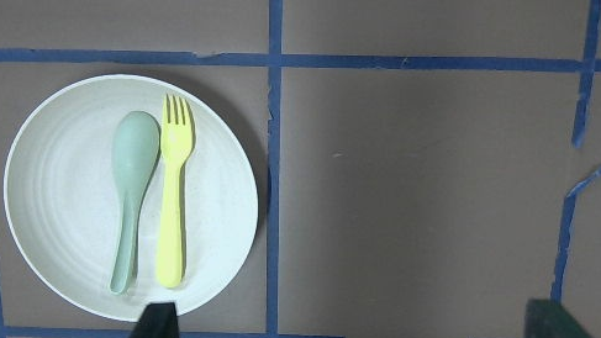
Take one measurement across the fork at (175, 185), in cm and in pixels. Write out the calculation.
Physical span ≈ 15.6 cm
Opposite edges: (171, 287), (179, 97)
Span in the image = sqrt((179 - 171)^2 + (287 - 97)^2) = 190 px
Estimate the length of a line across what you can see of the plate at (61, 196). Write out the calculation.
Physical span ≈ 19.8 cm
Opposite edges: (6, 215), (254, 178)
Span in the image = sqrt((254 - 6)^2 + (215 - 178)^2) = 251 px
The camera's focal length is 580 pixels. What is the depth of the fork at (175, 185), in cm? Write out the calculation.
Distance from the camera = focal length * physical span / span in the image = 580 * 15.6 / 190 = 47.6 cm
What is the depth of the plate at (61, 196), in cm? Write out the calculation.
Distance from the camera = focal length * physical span / span in the image = 580 * 19.8 / 251 = 45.8 cm
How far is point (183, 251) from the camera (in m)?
0.474
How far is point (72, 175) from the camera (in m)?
0.469
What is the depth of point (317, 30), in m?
0.436
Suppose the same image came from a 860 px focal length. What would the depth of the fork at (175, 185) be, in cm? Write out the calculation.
Distance from the camera = focal length * physical span / span in the image = 860 * 15.6 / 190 = 70.6 cm
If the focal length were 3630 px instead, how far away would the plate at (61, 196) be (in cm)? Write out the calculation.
Distance from the camera = focal length * physical span / span in the image = 3630 * 19.8 / 251 = 286.4 cm
